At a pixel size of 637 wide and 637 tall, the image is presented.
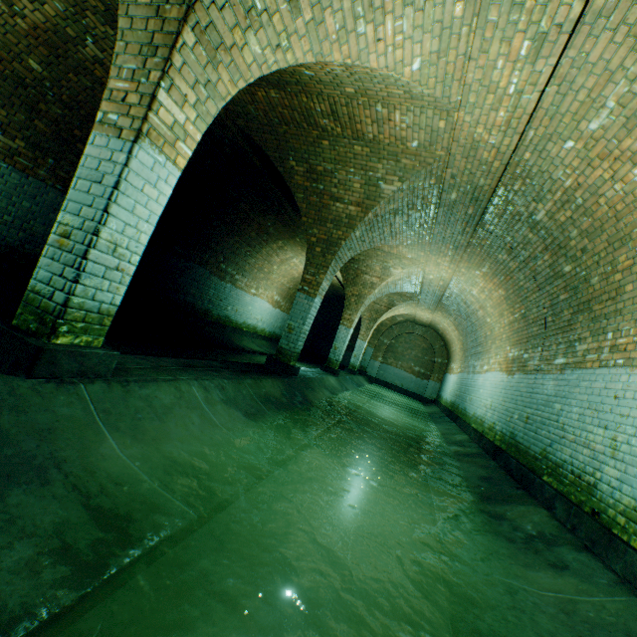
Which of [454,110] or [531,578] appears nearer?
[531,578]

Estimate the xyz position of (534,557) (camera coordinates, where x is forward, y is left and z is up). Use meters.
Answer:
(2.93, -1.99, -2.20)

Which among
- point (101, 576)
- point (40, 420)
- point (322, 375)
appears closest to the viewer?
point (101, 576)

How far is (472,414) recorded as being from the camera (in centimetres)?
966

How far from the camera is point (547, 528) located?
343 cm

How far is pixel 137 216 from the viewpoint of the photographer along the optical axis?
256 cm

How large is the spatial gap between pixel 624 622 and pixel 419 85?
205 inches

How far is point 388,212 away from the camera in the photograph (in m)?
6.68

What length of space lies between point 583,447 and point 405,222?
520cm

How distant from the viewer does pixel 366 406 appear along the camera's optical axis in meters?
10.4

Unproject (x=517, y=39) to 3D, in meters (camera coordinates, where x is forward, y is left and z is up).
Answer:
(3.02, -1.88, 2.65)

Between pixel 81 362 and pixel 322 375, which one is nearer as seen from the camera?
pixel 81 362

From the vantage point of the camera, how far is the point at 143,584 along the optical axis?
1.54 meters

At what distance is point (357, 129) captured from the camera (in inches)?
205

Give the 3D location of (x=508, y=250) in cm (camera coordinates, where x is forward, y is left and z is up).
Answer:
(659, -393, 141)

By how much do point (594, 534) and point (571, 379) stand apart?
2.24 meters

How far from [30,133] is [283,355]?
20.0 feet

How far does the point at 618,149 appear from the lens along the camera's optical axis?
3.40 metres

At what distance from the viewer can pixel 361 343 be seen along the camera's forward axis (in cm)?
1666

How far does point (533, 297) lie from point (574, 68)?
432 cm

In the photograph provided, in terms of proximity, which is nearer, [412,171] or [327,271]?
[412,171]

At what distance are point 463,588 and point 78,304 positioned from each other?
3463 mm

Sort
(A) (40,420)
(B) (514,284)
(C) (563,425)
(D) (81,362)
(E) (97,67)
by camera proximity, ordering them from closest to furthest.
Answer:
(A) (40,420) < (D) (81,362) < (C) (563,425) < (E) (97,67) < (B) (514,284)
